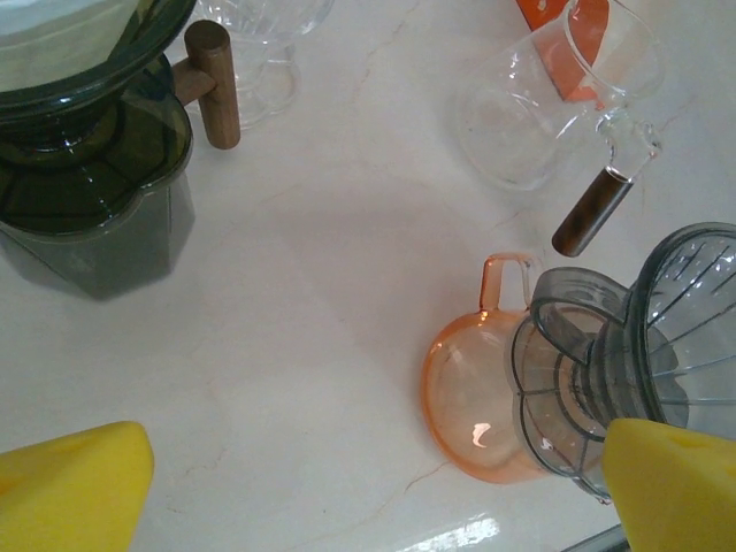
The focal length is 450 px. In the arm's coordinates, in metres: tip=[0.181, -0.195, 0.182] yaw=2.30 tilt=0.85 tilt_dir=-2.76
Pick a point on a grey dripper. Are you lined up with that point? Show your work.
Grey dripper: pixel (645, 334)
Going straight down, the gripper lands at: (263, 438)
Gap right in the image ≈ 0.090 m
Gap up in the image ≈ 0.030 m
Image right, in the arm's axes = (cos(yaw), sin(yaw)) = (cos(2.30), sin(2.30)) = (-0.666, 0.746)
Image up, in the arm's axes = (-sin(yaw), cos(yaw)) = (-0.746, -0.666)
Move = gap right × image right + gap up × image up = 0.090 × (-0.666, 0.746) + 0.030 × (-0.746, -0.666) = (-0.082, 0.047) m
Goal = tip + move = (0.181, -0.195) + (-0.082, 0.047) = (0.099, -0.148) m
Distance to move = √((-0.082)² + 0.047²) = 0.095 m
Lined up (within 0.02 m)? 0.095 ≥ 0.02, so no
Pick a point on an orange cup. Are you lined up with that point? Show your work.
Orange cup: pixel (472, 403)
Going straight down, the gripper lands at: (263, 438)
Gap right in the image ≈ 0.128 m
Gap up in the image ≈ 0.021 m
Image right, in the arm's axes = (cos(yaw), sin(yaw)) = (cos(2.30), sin(2.30)) = (-0.666, 0.746)
Image up, in the arm's axes = (-sin(yaw), cos(yaw)) = (-0.746, -0.666)
Move = gap right × image right + gap up × image up = 0.128 × (-0.666, 0.746) + 0.021 × (-0.746, -0.666) = (-0.101, 0.082) m
Goal = tip + move = (0.181, -0.195) + (-0.101, 0.082) = (0.080, -0.113) m
Distance to move = √((-0.101)² + 0.082²) = 0.130 m
Lined up (within 0.02 m)? 0.130 ≥ 0.02, so no
